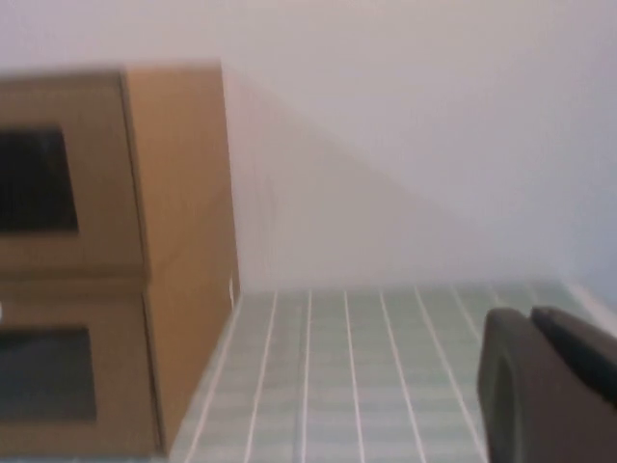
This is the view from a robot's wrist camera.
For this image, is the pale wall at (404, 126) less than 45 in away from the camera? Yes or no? yes
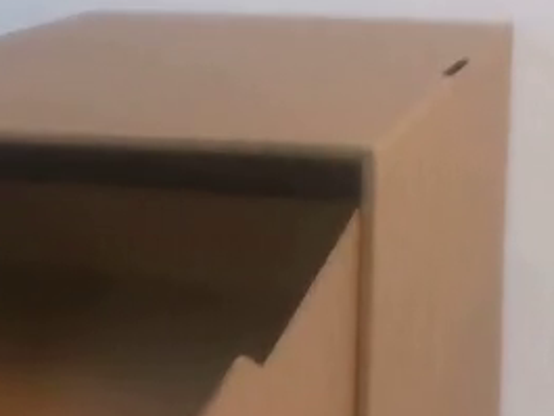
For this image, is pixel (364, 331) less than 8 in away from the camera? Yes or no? no
